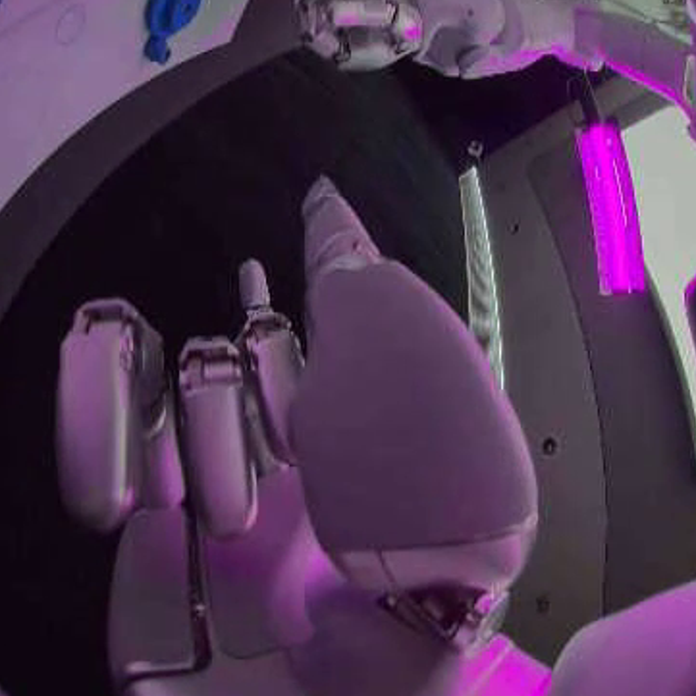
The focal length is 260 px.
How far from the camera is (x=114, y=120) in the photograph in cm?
14.7

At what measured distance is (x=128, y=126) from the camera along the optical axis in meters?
0.174

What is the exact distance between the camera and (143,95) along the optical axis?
0.543 feet

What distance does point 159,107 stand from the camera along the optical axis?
0.207 metres

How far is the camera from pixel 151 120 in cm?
21.0
